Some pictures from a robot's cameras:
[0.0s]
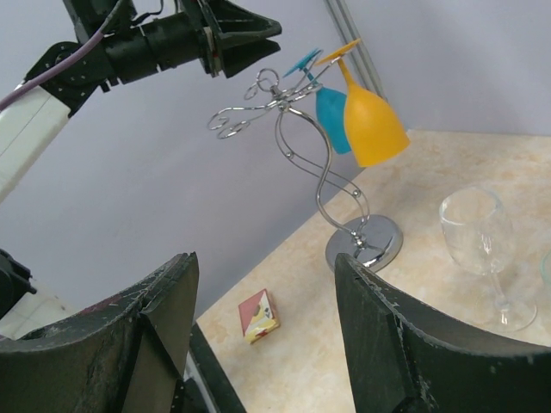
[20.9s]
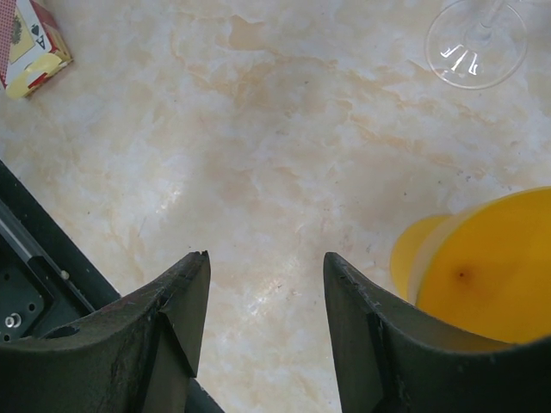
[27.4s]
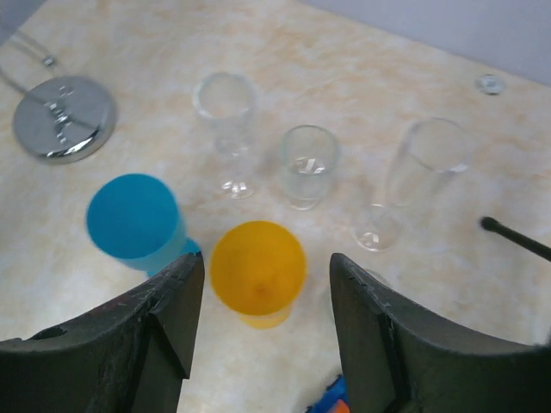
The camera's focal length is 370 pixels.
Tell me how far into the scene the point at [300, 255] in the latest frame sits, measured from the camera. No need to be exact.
32 cm.

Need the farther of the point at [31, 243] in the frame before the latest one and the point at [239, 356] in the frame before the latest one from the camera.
The point at [31, 243] in the frame before the latest one.

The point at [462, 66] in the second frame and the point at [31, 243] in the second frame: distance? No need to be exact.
41 cm.

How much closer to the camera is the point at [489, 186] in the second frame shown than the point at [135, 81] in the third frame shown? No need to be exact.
33 cm.

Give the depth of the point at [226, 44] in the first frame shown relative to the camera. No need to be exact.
43 cm.

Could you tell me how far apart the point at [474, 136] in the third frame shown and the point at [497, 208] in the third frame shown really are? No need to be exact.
12 cm.

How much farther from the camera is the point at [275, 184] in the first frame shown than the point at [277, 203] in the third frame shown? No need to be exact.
38 cm.

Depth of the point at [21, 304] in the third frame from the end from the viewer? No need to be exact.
40 cm.

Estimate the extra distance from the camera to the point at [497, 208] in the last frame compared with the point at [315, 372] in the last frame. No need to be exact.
8 cm.

